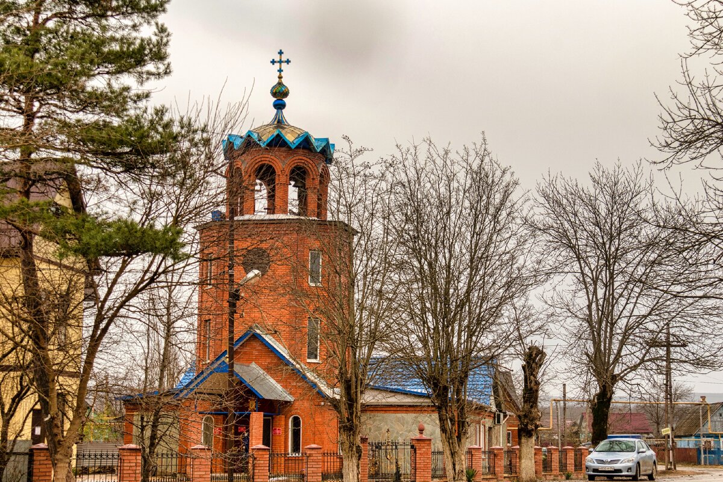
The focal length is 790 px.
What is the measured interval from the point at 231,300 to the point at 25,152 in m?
5.82

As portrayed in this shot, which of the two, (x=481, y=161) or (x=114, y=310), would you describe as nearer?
(x=114, y=310)

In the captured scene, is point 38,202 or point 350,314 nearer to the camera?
point 38,202

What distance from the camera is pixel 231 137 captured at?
52.7 feet

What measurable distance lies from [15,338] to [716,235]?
502 inches

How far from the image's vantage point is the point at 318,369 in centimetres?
2883

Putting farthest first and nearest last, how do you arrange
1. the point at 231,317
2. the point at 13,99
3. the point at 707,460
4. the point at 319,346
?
the point at 707,460 > the point at 319,346 > the point at 231,317 > the point at 13,99

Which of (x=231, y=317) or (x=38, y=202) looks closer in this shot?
(x=38, y=202)

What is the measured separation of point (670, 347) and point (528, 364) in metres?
5.22

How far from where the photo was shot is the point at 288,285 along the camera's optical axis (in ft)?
73.2

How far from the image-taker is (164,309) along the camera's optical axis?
50.9 ft

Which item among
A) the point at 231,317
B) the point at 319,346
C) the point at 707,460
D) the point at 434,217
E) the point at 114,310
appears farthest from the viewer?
the point at 707,460

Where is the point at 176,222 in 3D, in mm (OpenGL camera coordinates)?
(-3370, 334, -14414)

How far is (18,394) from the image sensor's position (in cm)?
1842

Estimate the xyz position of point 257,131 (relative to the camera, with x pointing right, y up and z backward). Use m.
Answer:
(-3.98, 4.19, -30.38)

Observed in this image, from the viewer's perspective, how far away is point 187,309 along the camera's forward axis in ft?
56.5

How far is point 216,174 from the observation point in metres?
15.0

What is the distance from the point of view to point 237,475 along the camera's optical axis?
77.6ft

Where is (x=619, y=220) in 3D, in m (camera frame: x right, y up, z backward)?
(9.18, 0.74, -28.23)

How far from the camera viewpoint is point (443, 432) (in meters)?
22.7

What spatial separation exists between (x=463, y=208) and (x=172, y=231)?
11.4 metres

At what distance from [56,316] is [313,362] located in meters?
17.5

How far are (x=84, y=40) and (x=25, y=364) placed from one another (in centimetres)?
726
